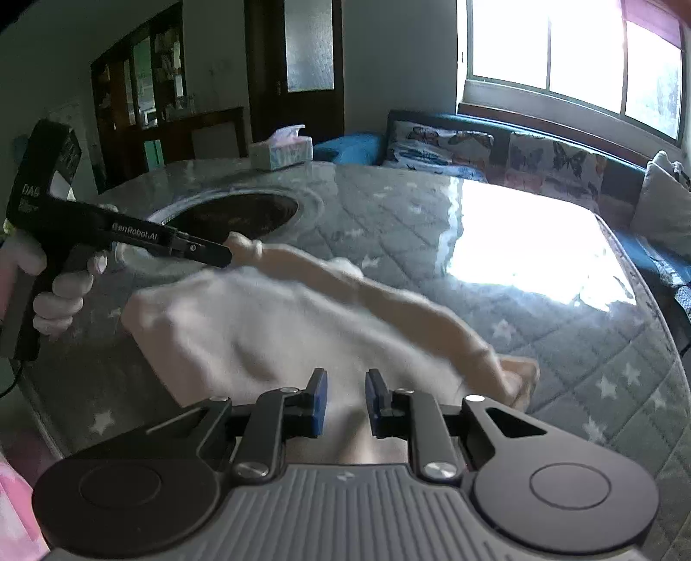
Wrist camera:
Give me the difference in range between the point at <394, 110> and the point at <391, 405>, the first being farther. Answer: 1.62 m.
I'd like the distance from the camera to the point at <334, 254>. Answer: 0.33 m.
So how far away from us is the point at <191, 66> in this picture? Answer: 2.08 m.
Which is at a greater distance from the camera, the point at <173, 84> or the point at <527, 389>? Answer: The point at <173, 84>.
How much distance lies between the point at <391, 405> and the point at <191, 66>, point to point? Answer: 3.25 m.
I want to know how far the point at <210, 137> is from the camera. Answer: 2.39 m.
